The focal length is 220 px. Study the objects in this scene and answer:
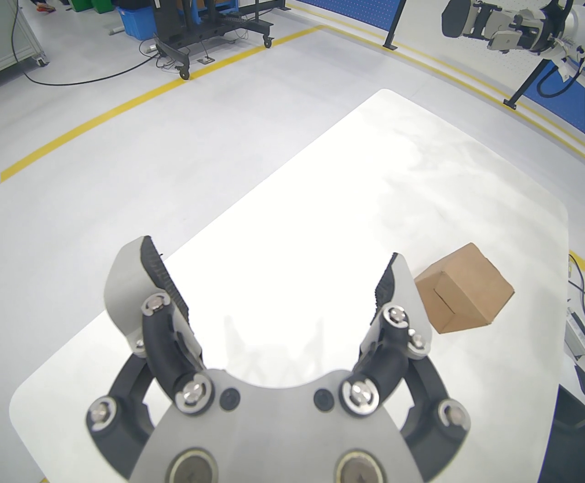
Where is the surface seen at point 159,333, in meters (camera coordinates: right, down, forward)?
(-0.041, 0.030, 0.074)

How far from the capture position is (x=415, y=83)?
6.569ft

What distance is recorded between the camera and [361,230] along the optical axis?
14.82 inches

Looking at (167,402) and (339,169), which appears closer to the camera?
(167,402)

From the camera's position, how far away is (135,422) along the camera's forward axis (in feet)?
0.212

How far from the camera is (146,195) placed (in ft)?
3.639

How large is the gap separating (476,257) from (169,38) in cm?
245.2

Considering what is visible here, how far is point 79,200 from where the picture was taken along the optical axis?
3.474ft

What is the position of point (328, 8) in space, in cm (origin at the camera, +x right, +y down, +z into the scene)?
(59.5, -289.0, 245.9)

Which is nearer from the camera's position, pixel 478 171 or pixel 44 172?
pixel 478 171

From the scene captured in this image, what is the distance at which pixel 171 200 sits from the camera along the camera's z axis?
3.646 ft

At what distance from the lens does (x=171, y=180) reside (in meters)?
1.173

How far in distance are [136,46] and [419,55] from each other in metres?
2.921

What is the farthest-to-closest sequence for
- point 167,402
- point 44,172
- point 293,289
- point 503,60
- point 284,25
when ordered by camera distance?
point 284,25
point 503,60
point 44,172
point 293,289
point 167,402

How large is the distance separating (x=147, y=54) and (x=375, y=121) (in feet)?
7.788

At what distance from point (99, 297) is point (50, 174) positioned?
33.16 inches

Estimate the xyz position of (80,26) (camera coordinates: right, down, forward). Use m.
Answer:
(-2.303, -2.535, 2.163)

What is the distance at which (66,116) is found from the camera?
1360 mm

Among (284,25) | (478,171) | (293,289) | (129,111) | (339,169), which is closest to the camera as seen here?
(293,289)

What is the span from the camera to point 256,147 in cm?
135.8

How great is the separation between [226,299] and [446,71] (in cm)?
327.9

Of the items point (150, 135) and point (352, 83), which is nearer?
point (150, 135)

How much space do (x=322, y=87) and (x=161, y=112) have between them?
127.5 centimetres
